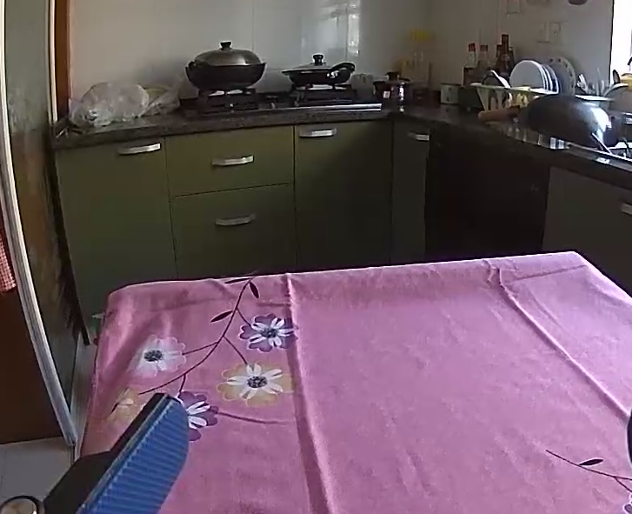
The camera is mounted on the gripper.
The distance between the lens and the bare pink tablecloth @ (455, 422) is 0.42m.
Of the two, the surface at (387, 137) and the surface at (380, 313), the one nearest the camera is the surface at (380, 313).
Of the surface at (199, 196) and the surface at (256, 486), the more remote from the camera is the surface at (199, 196).
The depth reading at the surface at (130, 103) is 1.95m.
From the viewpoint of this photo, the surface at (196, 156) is 1.84m away.
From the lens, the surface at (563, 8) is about 1.74m away.
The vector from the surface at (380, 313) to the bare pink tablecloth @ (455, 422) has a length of 0.20m.
